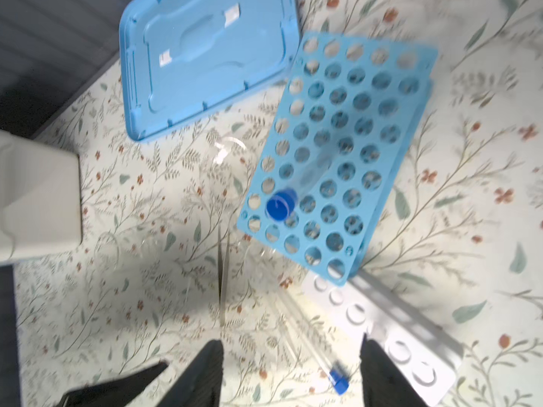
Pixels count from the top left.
Compared with the jaws, the blue many-holed rack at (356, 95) is off to the right.
The up/down offset of the blue many-holed rack from the tool axis, in the gripper frame, is 7.0 cm up.
